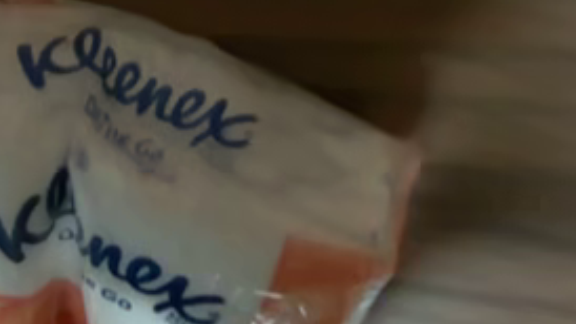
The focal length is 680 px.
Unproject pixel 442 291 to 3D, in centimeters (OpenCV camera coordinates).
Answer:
(2.1, 1.8, 9.8)

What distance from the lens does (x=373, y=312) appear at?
10.2cm

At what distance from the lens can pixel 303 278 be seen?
73mm

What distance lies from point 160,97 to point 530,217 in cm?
4.9

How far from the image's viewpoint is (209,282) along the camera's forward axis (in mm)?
71

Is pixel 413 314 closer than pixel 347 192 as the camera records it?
No

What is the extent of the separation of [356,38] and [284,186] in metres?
0.018

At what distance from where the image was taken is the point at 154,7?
7.3 cm

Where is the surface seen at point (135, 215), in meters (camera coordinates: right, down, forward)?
(-0.016, 0.006, 0.070)

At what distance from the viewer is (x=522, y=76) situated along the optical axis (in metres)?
0.077

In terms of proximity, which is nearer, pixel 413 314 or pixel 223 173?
pixel 223 173

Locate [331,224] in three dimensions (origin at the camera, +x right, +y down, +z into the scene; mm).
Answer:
(4, 7, 74)

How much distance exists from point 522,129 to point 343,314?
1.15 inches

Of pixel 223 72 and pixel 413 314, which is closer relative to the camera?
pixel 223 72

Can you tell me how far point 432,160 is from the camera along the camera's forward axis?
0.084m

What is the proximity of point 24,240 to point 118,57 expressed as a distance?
0.023m

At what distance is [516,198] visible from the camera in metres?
0.087

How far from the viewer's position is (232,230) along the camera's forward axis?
0.071 metres

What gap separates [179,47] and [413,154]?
0.101 ft

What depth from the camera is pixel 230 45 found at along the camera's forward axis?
7.6 cm
